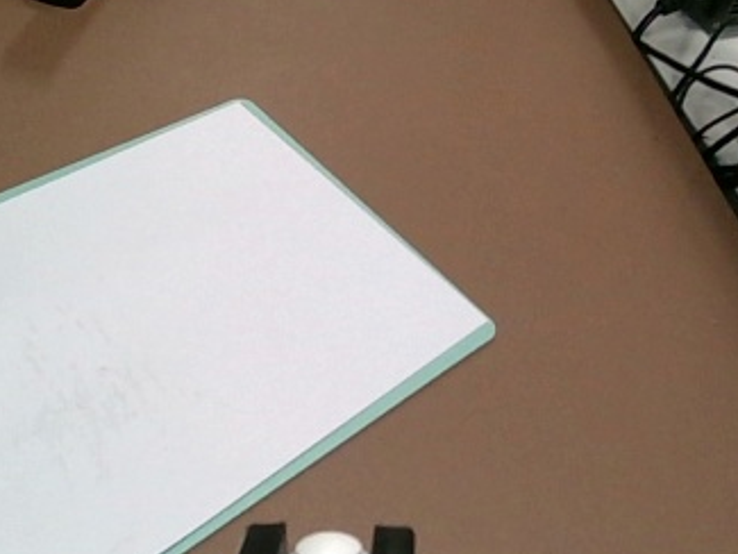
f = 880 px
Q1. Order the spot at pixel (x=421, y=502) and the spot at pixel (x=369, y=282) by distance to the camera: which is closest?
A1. Looks like the spot at pixel (x=421, y=502).

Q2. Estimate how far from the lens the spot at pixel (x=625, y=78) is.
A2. Approximately 0.613 m.

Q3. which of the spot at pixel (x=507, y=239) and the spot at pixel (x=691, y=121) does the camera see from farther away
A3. Looks like the spot at pixel (x=691, y=121).

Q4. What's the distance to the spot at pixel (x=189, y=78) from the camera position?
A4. I'd estimate 0.548 m.

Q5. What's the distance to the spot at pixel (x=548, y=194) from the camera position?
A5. Somewhere near 0.521 m.

